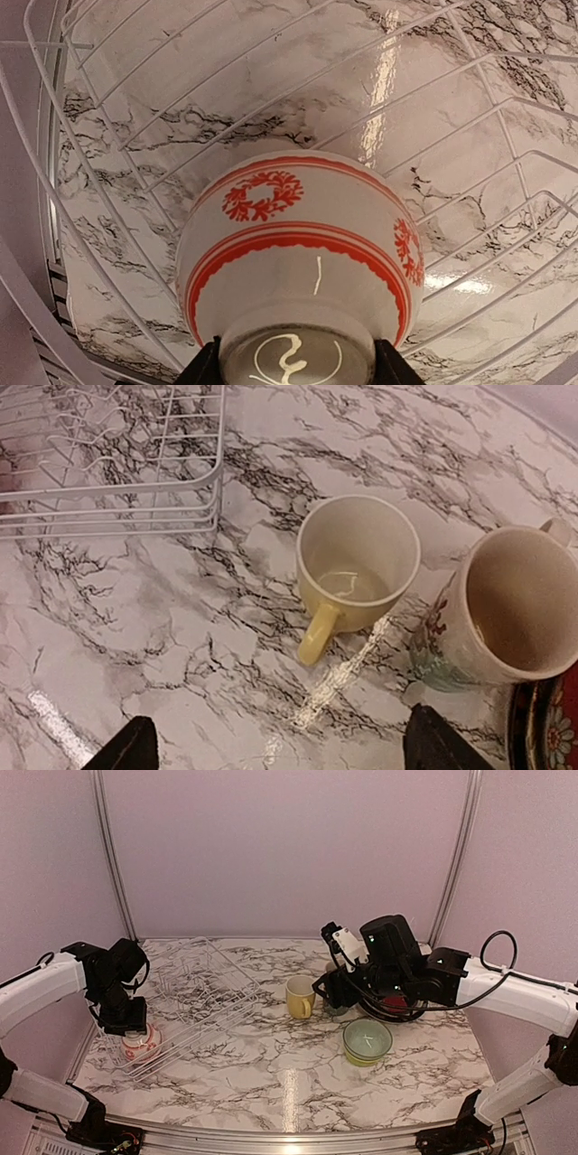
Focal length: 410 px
**Question:** How far does the hand have to reach forward to get level with the yellow mug near (356, 559)?
**Answer:** about 0.215 m

**Question:** Sighting down the gripper, is the yellow mug near (356, 559) within 0.04 m of that line? Answer yes or no.
**Answer:** no

**Question:** Forward distance along the gripper's pointing direction, fingertips to the beige mug near (519, 604)?
**Answer:** about 0.141 m

